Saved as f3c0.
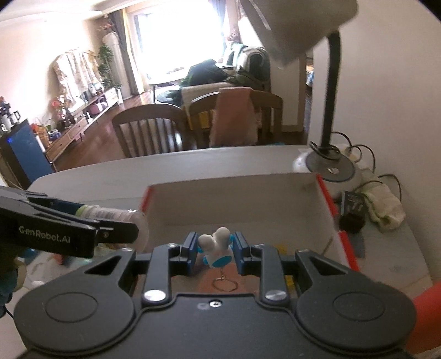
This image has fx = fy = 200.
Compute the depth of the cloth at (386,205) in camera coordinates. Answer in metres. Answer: 0.336
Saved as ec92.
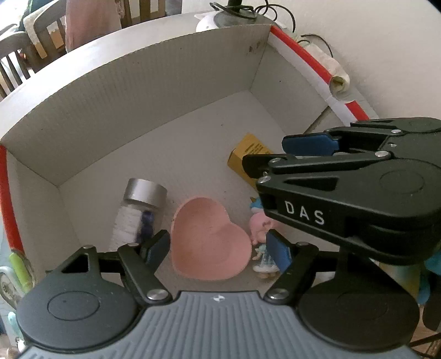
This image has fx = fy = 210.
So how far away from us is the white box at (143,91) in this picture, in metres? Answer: 0.162
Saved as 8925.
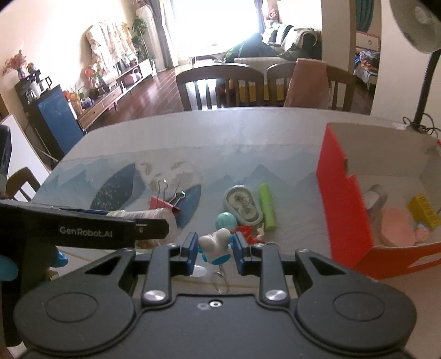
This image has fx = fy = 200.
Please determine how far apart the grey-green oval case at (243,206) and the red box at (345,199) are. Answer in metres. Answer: 0.149
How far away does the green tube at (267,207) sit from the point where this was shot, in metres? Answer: 0.294
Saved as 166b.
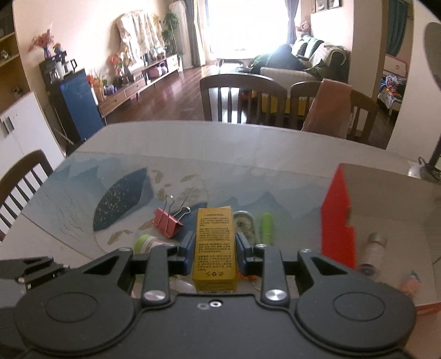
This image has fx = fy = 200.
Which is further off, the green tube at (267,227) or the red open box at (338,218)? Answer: green tube
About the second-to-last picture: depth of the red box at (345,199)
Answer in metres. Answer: 0.207
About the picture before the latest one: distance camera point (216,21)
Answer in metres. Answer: 3.277
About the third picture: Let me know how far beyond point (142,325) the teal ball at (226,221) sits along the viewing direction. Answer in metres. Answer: 0.239
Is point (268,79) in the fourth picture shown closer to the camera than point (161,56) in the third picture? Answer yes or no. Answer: Yes
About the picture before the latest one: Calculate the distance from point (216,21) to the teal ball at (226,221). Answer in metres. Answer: 4.681
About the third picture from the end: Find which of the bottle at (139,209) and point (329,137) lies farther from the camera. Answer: bottle at (139,209)
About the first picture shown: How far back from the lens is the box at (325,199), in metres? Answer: 0.264
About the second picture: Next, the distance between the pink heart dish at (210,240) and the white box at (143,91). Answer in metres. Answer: 0.143
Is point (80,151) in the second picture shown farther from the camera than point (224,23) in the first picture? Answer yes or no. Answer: No
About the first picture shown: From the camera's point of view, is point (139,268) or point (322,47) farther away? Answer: point (322,47)
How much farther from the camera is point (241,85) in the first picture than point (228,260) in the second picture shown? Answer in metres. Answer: 1.429
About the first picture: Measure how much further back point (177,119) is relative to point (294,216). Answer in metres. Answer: 0.540
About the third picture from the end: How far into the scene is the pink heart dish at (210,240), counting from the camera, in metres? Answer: 0.170
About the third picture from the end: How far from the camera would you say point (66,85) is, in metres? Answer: 0.105
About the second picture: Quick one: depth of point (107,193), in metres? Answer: 0.189
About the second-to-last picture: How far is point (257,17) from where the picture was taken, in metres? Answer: 3.099
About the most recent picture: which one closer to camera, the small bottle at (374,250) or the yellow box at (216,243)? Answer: yellow box
